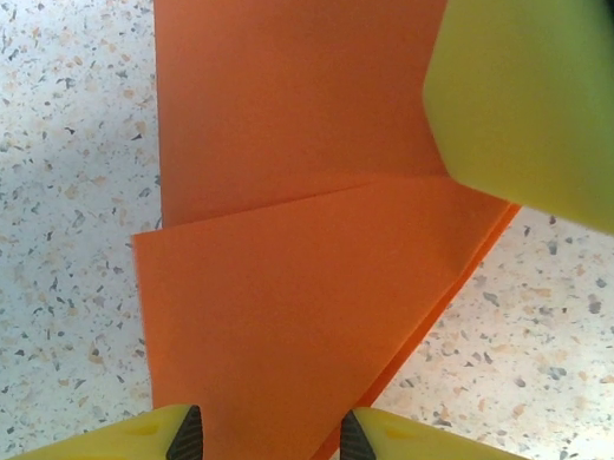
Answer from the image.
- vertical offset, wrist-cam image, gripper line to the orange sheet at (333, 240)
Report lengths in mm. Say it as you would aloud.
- Up by twenty-five millimetres.
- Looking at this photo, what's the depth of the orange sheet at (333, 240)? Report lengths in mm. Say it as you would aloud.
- One hundred fourteen millimetres.
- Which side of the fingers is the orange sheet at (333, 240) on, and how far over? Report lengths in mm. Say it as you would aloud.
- Right by fifteen millimetres.
